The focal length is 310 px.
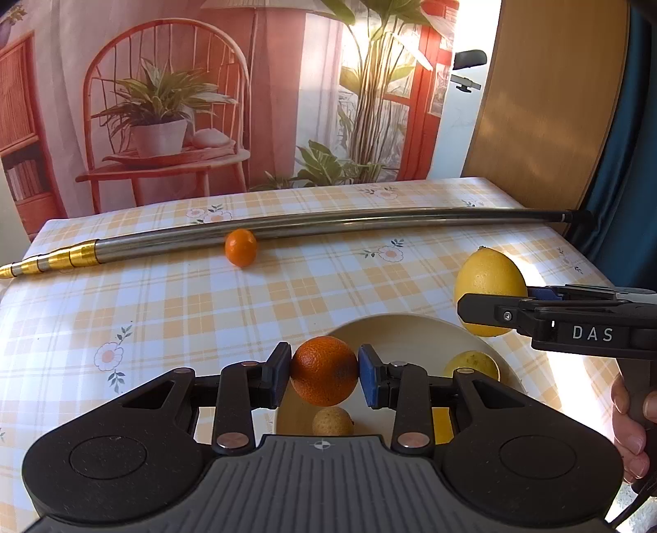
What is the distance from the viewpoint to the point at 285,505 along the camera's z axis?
42 millimetres

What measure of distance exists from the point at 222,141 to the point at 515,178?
696 millimetres

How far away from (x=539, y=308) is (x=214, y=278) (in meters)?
0.284

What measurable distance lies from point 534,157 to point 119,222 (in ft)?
2.690

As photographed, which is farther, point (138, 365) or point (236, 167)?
point (236, 167)

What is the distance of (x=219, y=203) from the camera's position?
422mm

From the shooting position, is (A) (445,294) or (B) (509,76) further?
(B) (509,76)

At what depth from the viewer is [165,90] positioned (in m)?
0.517

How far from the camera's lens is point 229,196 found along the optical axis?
1.469 ft

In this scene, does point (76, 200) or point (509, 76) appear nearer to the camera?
point (509, 76)

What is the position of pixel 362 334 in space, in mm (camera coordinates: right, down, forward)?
(32, 46, 242)

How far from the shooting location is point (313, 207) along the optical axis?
0.431 metres

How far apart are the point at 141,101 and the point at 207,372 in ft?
2.074

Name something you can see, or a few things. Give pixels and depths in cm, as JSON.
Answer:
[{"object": "long telescopic metal pole", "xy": [328, 230], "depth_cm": 36.8}, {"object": "lemon", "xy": [491, 282], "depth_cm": 17.7}, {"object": "checked tablecloth", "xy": [163, 311], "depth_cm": 26.5}, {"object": "small tan fruit", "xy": [331, 421], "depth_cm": 17.9}, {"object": "small tangerine", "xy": [241, 253], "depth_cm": 30.5}, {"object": "cream bowl", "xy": [393, 324], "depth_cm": 25.0}]

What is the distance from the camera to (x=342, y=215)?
1.207 feet

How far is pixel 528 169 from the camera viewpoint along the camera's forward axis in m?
0.565

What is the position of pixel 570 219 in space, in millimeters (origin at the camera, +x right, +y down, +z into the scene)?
(540, -127, 500)

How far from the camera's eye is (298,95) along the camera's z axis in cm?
61.4
